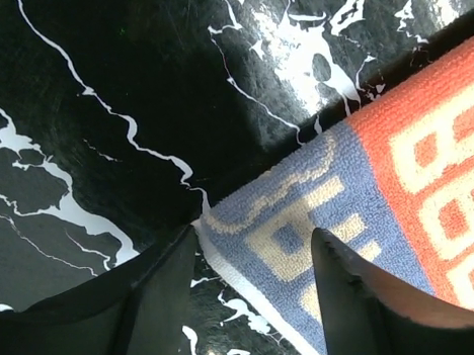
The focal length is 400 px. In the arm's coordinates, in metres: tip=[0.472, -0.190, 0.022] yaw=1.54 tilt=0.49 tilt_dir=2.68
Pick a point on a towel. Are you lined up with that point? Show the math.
Towel: pixel (448, 181)
Going straight down, the gripper lands at: (251, 236)
Error right in the picture ~ 0.077 m
Error up in the picture ~ 0.018 m
Picture right, in the arm's axes = (cos(yaw), sin(yaw)) = (cos(1.54), sin(1.54)) = (0.031, 1.000)
Picture up, in the arm's axes = (-sin(yaw), cos(yaw)) = (-1.000, 0.031)
Move = error right * picture right + error up * picture up = 0.077 * (0.031, 1.000) + 0.018 * (-1.000, 0.031) = (-0.016, 0.078) m
New position = tip + move = (0.472, -0.190) + (-0.016, 0.078) = (0.456, -0.112) m
Length of the move = sqrt((-0.016)**2 + 0.078**2) = 0.080 m
Lined up (within 0.02 m)? 0.080 >= 0.02, so no
